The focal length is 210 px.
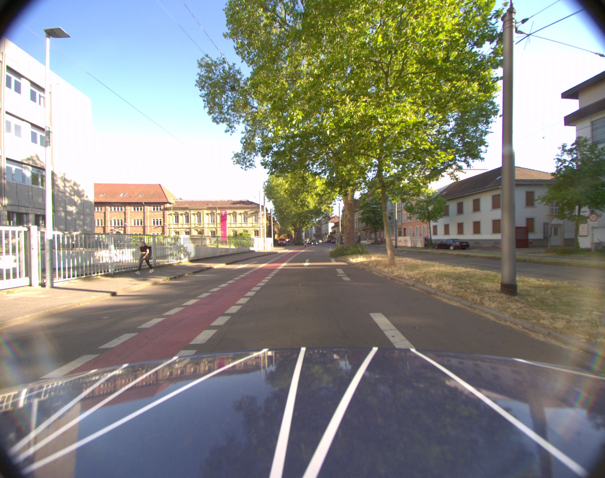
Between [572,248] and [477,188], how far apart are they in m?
15.7

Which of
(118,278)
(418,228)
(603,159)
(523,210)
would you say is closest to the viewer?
(118,278)

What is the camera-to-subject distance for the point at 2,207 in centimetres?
2055

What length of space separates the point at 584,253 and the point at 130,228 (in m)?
74.2

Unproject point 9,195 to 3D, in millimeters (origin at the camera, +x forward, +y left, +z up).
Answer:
(21176, 29361, 4587)

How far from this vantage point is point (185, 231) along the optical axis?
5405 centimetres

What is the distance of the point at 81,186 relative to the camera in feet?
93.8

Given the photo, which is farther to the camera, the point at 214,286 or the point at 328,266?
the point at 328,266

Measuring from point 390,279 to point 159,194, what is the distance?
63.7 m

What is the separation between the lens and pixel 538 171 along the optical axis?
2945 centimetres

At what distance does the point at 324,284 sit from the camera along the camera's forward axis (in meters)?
7.78

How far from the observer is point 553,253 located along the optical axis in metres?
18.1

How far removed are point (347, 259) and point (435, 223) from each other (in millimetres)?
32396

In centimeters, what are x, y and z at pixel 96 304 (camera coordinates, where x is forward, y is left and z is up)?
(624, 610, -186)

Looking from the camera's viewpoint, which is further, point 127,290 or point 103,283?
point 103,283

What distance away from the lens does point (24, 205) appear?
22258 mm

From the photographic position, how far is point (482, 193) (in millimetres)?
29661

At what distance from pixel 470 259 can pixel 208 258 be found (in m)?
20.7

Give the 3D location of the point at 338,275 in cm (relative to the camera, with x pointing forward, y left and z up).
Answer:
(949, -157, -154)

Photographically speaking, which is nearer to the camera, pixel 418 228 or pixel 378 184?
pixel 378 184

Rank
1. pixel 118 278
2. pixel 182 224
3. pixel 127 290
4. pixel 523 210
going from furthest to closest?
pixel 182 224, pixel 523 210, pixel 118 278, pixel 127 290

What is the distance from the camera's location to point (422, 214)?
33068 mm

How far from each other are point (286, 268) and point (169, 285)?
19.3 feet
